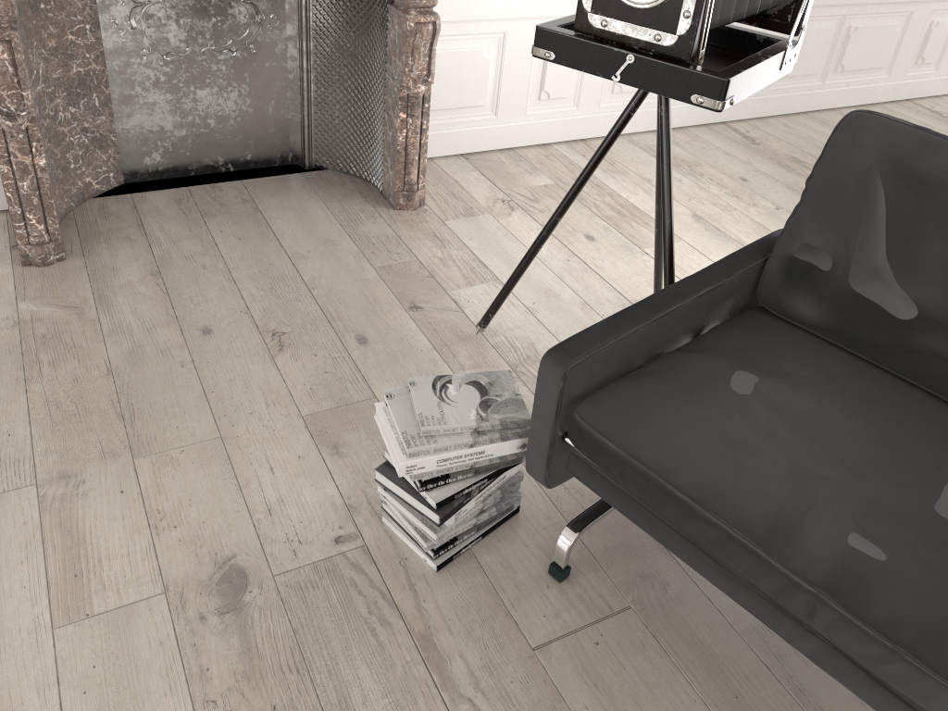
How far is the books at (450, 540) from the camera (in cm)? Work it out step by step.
Edges: (381, 515), (520, 509)
Actual size ≈ 33.5 cm
Size in pixels = √((520 - 381)² + (515 - 509)²) = 139 px
Focal length ≈ 820 px
Depth = focal length × actual size / size in pixels = 820 × 33.5 / 139 = 197.6 cm
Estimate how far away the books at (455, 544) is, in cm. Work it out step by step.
Edges: (381, 515), (519, 510)
Actual size ≈ 33.5 cm
Size in pixels = √((519 - 381)² + (515 - 510)²) = 138 px
Depth = focal length × actual size / size in pixels = 820 × 33.5 / 138 = 199.1 cm
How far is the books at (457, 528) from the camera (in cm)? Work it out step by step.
Edges: (377, 492), (521, 498)
Actual size ≈ 34.4 cm
Size in pixels = √((521 - 377)² + (498 - 492)²) = 144 px
Depth = focal length × actual size / size in pixels = 820 × 34.4 / 144 = 195.9 cm
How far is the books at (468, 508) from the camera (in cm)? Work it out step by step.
Edges: (375, 481), (521, 484)
Actual size ≈ 34.4 cm
Size in pixels = √((521 - 375)² + (484 - 481)²) = 146 px
Depth = focal length × actual size / size in pixels = 820 × 34.4 / 146 = 193.2 cm
